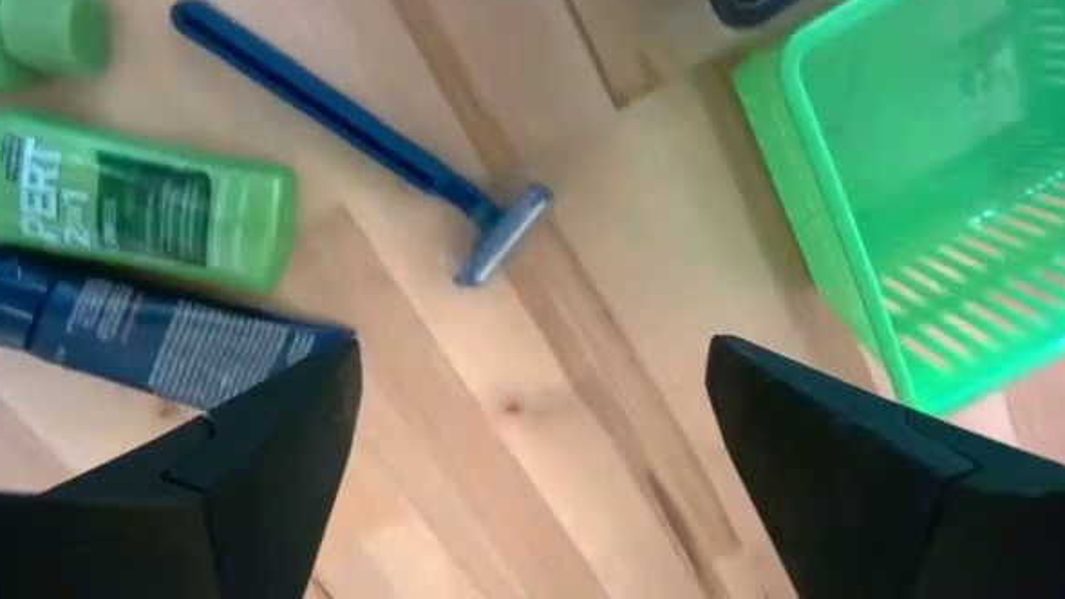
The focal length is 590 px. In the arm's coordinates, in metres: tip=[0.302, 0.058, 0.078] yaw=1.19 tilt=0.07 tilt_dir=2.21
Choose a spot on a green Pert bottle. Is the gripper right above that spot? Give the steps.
Green Pert bottle: at (116, 192)
Spot straight below the gripper: (515, 249)
Gap right in the image ≈ -0.107 m
Gap up in the image ≈ 0.024 m
Image right, in the arm's axes = (cos(yaw), sin(yaw)) = (cos(1.19), sin(1.19)) = (0.372, 0.928)
Image up, in the arm's axes = (-sin(yaw), cos(yaw)) = (-0.928, 0.372)
Move = gap right · image right + gap up · image up = -0.107 · (0.372, 0.928) + 0.024 · (-0.928, 0.372) = (-0.062, -0.090) m
New position = tip + move = (0.302, 0.058) + (-0.062, -0.090) = (0.240, -0.032) m
Length of the move = √((-0.062)² + (-0.090)²) = 0.109 m
Lined up (within 0.02 m)? 0.109 ≥ 0.02, so no
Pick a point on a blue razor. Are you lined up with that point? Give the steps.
Blue razor: at (369, 129)
Spot straight below the gripper: (515, 249)
Gap right in the image ≈ -0.043 m
Gap up in the image ≈ 0.039 m
Image right, in the arm's axes = (cos(yaw), sin(yaw)) = (cos(1.19), sin(1.19)) = (0.372, 0.928)
Image up, in the arm's axes = (-sin(yaw), cos(yaw)) = (-0.928, 0.372)
Move = gap right · image right + gap up · image up = -0.043 · (0.372, 0.928) + 0.039 · (-0.928, 0.372) = (-0.052, -0.025) m
New position = tip + move = (0.302, 0.058) + (-0.052, -0.025) = (0.250, 0.033) m
Length of the move = √((-0.052)² + (-0.025)²) = 0.058 m
Lined up (within 0.02 m)? 0.058 ≥ 0.02, so no
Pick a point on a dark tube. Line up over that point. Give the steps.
Dark tube: at (154, 339)
Spot straight below the gripper: (515, 249)
Gap right in the image ≈ -0.107 m
Gap up in the image ≈ -0.020 m
Image right, in the arm's axes = (cos(yaw), sin(yaw)) = (cos(1.19), sin(1.19)) = (0.372, 0.928)
Image up, in the arm's axes = (-sin(yaw), cos(yaw)) = (-0.928, 0.372)
Move = gap right · image right + gap up · image up = -0.107 · (0.372, 0.928) + (-0.020) · (-0.928, 0.372) = (-0.021, -0.107) m
New position = tip + move = (0.302, 0.058) + (-0.021, -0.107) = (0.281, -0.049) m
Length of the move = √((-0.021)² + (-0.107)²) = 0.109 m
Lined up already (within 0.02 m)? 0.109 ≥ 0.02, so no
